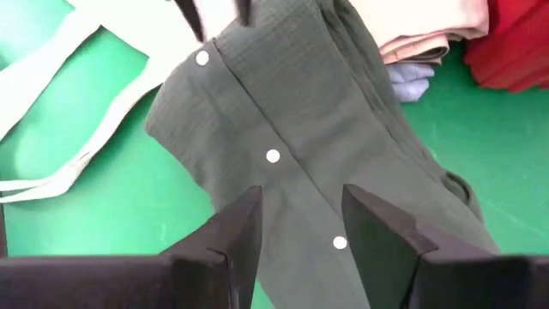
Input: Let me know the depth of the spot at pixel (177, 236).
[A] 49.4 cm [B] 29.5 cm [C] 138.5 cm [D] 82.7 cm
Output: B
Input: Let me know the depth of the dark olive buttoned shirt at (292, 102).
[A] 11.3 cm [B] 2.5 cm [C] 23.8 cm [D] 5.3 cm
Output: C
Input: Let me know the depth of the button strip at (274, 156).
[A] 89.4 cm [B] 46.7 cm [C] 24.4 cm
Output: C
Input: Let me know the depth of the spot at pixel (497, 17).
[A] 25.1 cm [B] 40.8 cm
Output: A
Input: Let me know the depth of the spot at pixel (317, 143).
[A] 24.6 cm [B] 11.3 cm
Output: A
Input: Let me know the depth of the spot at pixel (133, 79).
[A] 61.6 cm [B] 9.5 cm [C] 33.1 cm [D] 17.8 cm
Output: C
